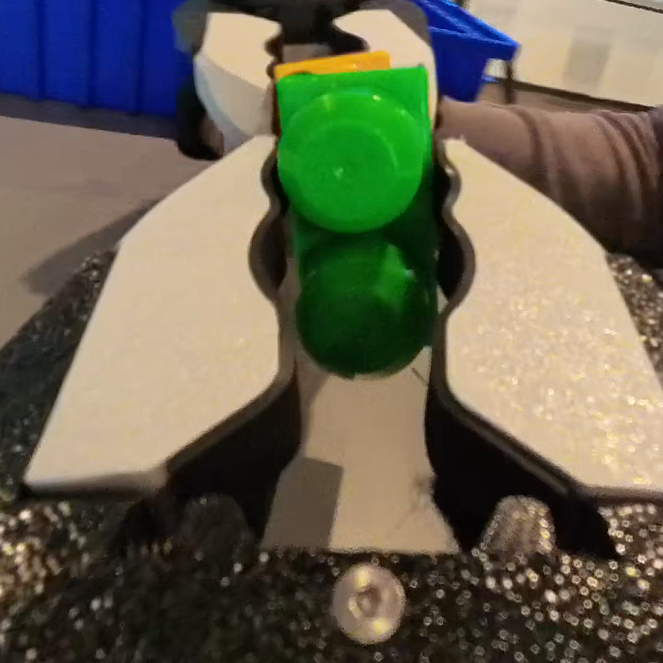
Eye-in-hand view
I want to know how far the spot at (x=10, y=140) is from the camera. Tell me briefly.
Close to 34.8 centimetres.
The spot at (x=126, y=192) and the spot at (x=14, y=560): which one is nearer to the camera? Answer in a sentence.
That's the spot at (x=14, y=560).
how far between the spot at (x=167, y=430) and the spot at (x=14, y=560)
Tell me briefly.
Estimated: 1.7 centimetres.
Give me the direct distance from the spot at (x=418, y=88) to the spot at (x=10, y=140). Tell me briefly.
Roughly 32.1 centimetres.
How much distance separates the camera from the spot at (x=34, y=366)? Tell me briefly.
Around 8.0 centimetres.
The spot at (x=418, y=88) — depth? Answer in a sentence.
The depth is 11.3 centimetres.
